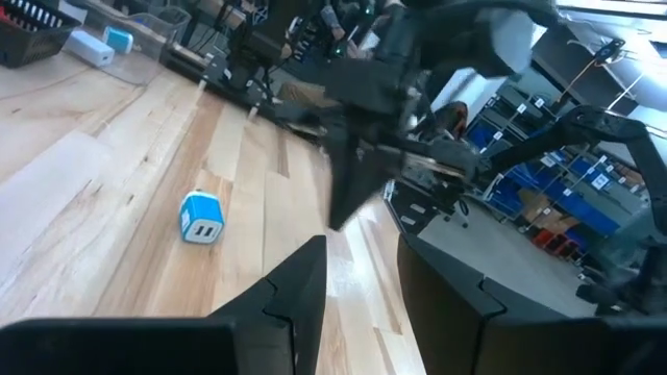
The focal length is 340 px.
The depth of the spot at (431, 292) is 7.8 centimetres.
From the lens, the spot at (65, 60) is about 44.6 centimetres away.
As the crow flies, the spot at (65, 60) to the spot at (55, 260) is 34.9 centimetres.
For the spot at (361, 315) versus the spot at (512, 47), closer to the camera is the spot at (512, 47).
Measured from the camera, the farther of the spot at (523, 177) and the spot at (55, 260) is the spot at (523, 177).
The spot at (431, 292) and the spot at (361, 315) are 32.1 centimetres apart.
